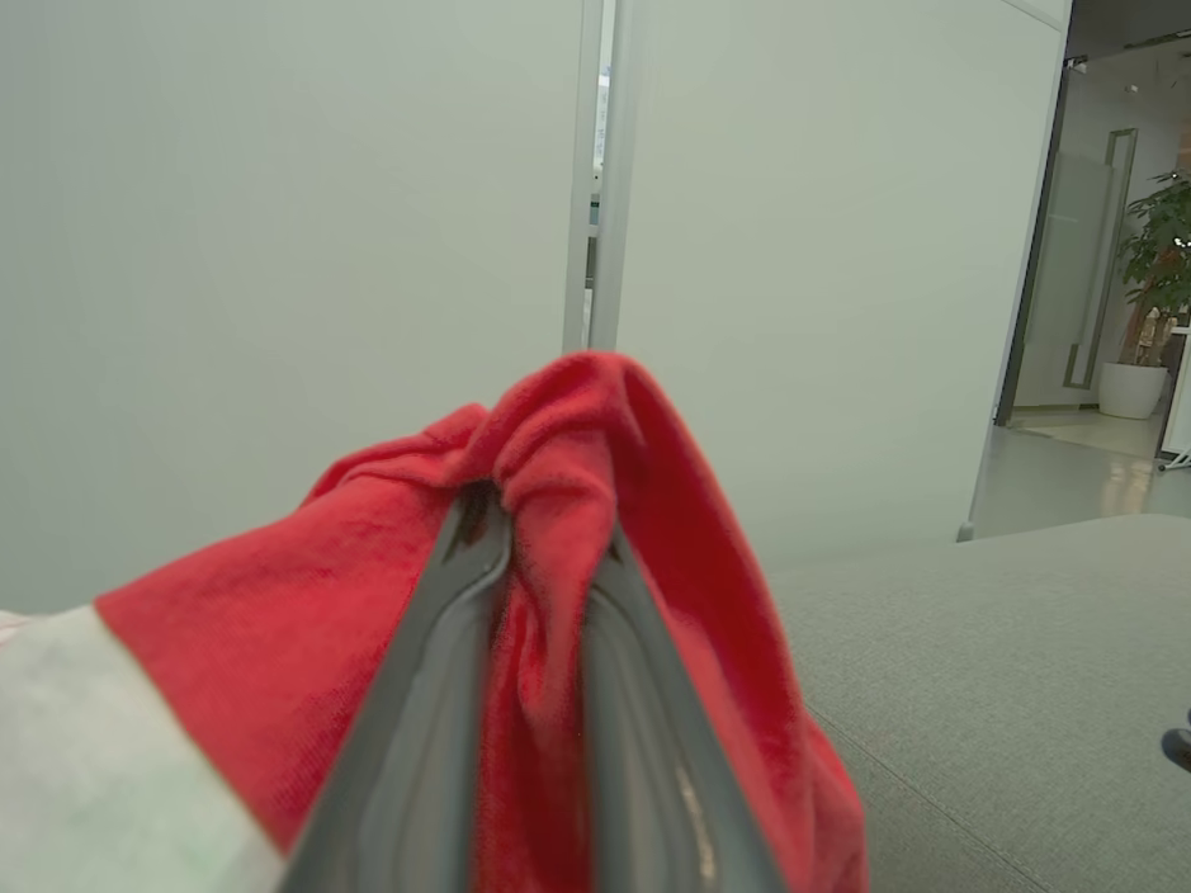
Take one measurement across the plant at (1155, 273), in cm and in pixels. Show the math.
Actual span: about 130.9 cm
Edges: (1136, 364), (1177, 172)
Apparent span = sqrt((1177 - 1136)^2 + (364 - 172)^2) = 196 px
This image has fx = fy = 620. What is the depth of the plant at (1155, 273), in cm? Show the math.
Distance from the camera = focal length * actual span / apparent span = 620 * 130.9 / 196 = 414.1 cm
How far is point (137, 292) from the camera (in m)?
0.613
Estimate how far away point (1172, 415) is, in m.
3.181
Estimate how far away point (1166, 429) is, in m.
3.217
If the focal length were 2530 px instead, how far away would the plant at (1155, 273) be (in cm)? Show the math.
Distance from the camera = focal length * actual span / apparent span = 2530 * 130.9 / 196 = 1689.7 cm
